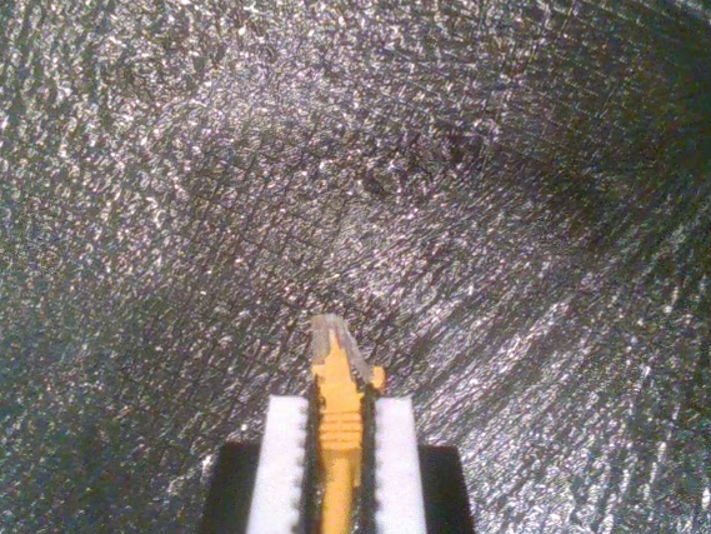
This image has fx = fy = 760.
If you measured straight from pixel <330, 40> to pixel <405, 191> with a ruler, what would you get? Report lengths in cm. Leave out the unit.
7.3
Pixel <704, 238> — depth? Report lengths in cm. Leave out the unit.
34.1
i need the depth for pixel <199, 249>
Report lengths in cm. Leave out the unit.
32.7
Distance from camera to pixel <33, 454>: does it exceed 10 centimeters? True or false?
true
